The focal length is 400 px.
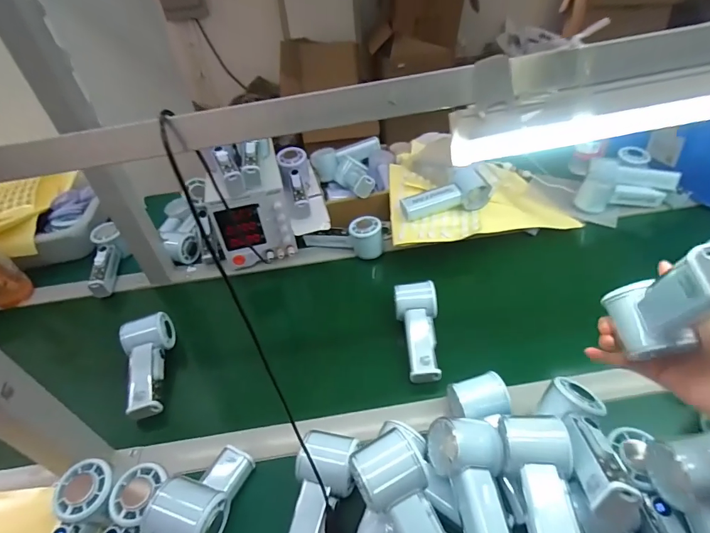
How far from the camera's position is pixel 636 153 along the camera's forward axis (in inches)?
32.48

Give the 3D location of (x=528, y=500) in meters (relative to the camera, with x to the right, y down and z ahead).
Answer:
(0.155, 0.208, 0.355)

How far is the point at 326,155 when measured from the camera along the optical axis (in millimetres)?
875

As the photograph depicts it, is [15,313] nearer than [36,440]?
No

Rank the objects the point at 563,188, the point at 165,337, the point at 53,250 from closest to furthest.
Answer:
the point at 165,337 → the point at 53,250 → the point at 563,188

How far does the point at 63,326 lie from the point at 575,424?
0.94 meters

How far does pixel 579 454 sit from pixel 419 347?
0.723ft

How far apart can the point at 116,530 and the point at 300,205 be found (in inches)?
20.33

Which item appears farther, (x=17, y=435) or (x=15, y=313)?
(x=15, y=313)

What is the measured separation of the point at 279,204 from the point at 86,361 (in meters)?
0.61

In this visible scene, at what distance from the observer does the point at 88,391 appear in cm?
91.9

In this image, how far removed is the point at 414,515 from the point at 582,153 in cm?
81.6

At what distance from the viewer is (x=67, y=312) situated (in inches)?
32.21

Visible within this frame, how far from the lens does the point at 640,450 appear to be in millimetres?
392

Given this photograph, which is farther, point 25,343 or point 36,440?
point 25,343

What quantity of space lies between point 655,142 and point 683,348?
0.76m

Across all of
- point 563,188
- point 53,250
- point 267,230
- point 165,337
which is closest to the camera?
point 165,337

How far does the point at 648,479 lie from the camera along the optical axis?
0.38 meters

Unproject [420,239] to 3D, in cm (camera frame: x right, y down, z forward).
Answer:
(11.2, -4.7, 67.2)

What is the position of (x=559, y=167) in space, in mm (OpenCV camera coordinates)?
(455, -221, 885)

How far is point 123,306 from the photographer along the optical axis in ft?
2.53

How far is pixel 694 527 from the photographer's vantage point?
335mm

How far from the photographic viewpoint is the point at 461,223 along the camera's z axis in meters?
0.69
